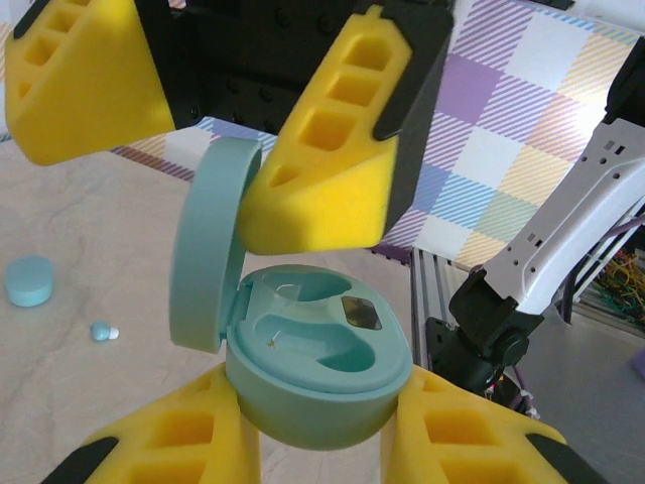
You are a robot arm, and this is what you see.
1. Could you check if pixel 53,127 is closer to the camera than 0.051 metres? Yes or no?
No
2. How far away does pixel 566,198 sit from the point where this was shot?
Roughly 0.375 metres from the viewpoint.
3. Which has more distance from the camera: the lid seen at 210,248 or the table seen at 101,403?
The more distant is the table.
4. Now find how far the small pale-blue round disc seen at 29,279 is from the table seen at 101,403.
That's roughly 0.156 metres.
